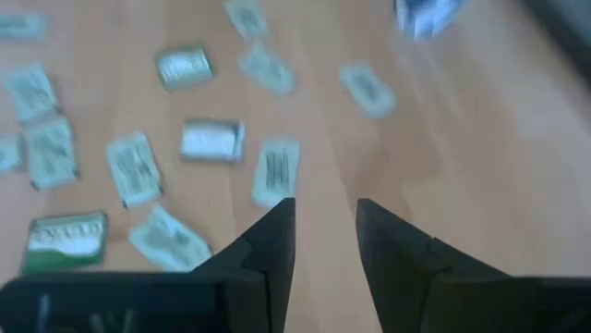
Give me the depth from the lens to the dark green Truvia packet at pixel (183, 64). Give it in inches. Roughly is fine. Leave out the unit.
12
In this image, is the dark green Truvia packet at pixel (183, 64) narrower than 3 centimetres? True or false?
False.
